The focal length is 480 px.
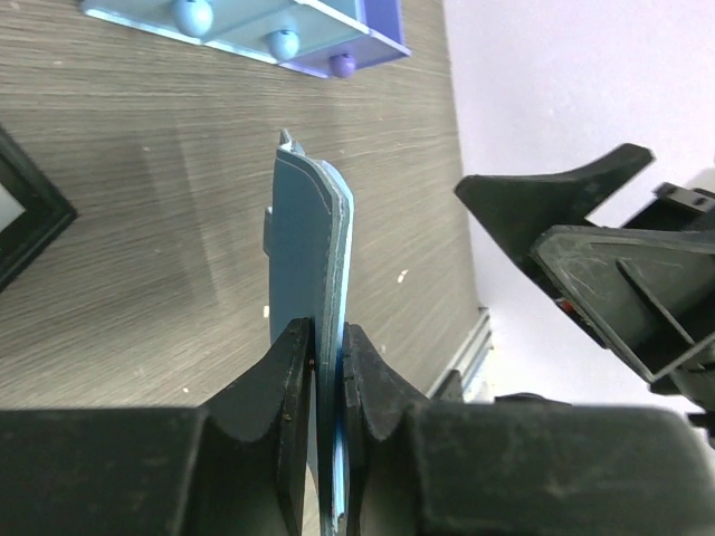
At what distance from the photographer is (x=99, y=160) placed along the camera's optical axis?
0.724 feet

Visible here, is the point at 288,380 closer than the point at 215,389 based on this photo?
Yes

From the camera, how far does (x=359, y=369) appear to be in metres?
0.100

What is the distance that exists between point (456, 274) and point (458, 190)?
440 mm

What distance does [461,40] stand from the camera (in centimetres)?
72.6

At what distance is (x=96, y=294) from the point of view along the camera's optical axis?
8.55 inches

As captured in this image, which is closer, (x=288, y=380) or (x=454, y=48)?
(x=288, y=380)

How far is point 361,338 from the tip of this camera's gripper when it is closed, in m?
0.028

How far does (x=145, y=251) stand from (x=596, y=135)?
0.649 m

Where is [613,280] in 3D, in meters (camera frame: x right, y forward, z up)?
(0.105, 0.204, -0.005)

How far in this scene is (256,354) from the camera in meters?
0.314

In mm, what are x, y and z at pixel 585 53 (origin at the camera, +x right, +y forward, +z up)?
(308, 665, 291)

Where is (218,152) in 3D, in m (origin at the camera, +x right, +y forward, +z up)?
(-0.085, 0.292, 0.071)

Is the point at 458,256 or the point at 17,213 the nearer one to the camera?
the point at 17,213

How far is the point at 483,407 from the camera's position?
0.035 m

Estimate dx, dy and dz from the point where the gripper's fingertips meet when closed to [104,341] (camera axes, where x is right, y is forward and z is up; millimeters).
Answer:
(-107, 70, -16)

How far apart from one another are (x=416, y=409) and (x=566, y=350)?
33.10 inches

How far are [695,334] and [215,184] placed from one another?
0.254 m

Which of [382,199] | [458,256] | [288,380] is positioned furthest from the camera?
[458,256]

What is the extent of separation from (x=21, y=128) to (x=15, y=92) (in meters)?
0.015

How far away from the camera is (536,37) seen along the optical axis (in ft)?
2.245

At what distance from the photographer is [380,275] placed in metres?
0.482

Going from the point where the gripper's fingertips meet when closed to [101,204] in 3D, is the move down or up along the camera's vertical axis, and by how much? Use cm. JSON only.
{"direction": "up", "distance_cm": 4.8}

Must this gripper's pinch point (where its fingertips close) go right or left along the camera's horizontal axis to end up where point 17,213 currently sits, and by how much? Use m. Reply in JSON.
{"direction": "left", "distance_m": 0.113}

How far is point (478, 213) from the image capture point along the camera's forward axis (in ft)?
0.928

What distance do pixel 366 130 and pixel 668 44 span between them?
43.7cm

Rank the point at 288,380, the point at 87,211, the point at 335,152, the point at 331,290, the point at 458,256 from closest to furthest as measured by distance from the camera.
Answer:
the point at 288,380 < the point at 331,290 < the point at 87,211 < the point at 335,152 < the point at 458,256
